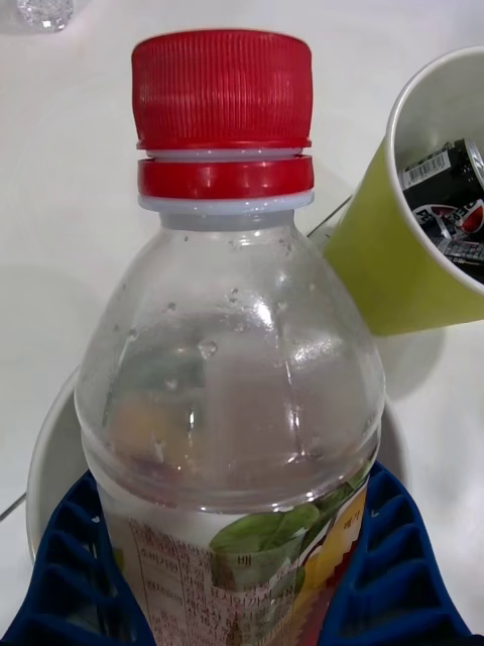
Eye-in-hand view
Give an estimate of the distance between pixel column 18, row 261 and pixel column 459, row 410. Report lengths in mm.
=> 540 mm
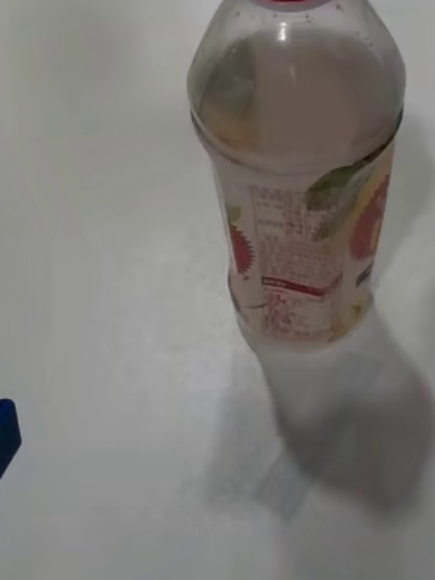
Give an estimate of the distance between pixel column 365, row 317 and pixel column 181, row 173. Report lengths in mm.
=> 139 mm
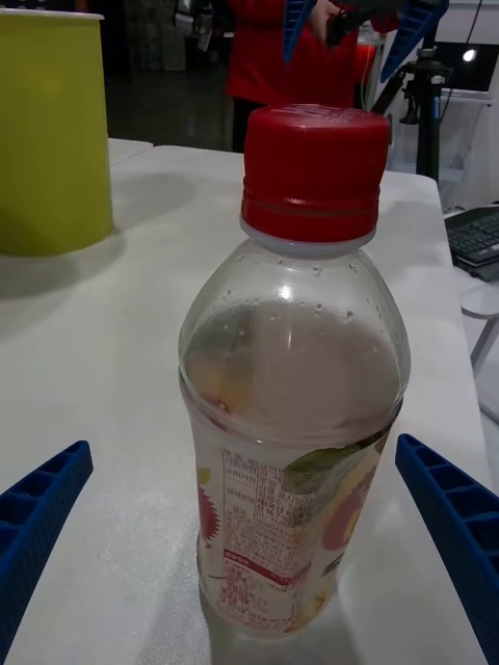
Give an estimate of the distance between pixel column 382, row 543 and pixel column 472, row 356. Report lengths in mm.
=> 1139 mm
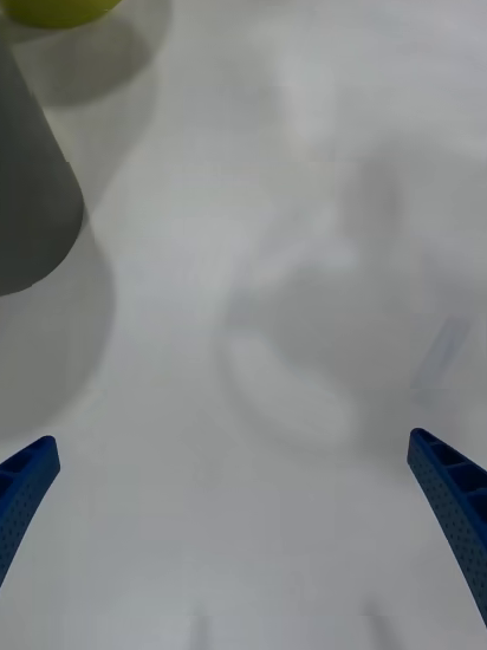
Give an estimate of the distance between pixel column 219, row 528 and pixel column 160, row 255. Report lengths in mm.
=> 231 mm
